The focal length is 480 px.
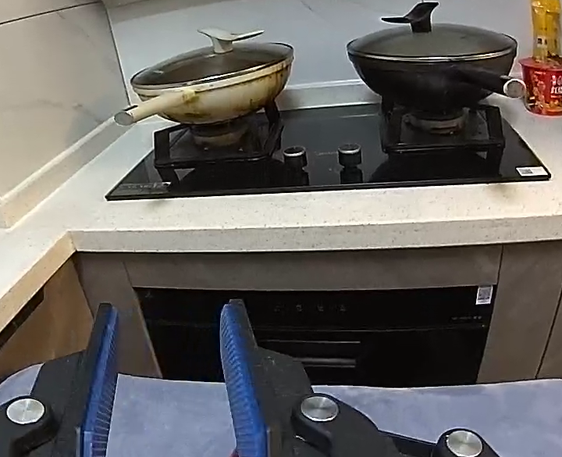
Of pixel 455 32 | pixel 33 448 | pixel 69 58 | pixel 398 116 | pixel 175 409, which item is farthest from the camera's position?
pixel 69 58

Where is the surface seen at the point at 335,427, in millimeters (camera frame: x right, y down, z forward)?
(11, 34, 78)

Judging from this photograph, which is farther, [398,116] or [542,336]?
[398,116]

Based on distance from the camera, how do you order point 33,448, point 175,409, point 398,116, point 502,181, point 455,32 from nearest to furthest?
point 33,448 < point 175,409 < point 502,181 < point 455,32 < point 398,116

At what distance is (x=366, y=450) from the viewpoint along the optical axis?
7.3 centimetres

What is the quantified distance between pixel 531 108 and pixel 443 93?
0.369 meters

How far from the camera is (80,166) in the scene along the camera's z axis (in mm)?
989

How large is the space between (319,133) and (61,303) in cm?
59.2

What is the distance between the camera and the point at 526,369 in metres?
0.759

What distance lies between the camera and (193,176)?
2.784ft

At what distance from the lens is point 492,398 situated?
0.441 m

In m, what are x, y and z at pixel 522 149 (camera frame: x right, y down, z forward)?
(0.432, -0.127, 0.768)

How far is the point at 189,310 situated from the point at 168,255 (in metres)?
0.117

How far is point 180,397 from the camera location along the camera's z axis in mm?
488

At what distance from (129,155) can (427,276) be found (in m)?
0.691

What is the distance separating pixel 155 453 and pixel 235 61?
26.08 inches

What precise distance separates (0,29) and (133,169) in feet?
1.265

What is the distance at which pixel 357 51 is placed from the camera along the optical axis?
0.806 m

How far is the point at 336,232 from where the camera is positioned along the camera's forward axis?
665 millimetres

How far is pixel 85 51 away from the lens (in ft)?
3.354

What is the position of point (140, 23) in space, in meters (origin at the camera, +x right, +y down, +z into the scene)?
(-0.347, -0.529, 1.131)

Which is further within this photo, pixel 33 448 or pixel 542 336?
pixel 542 336
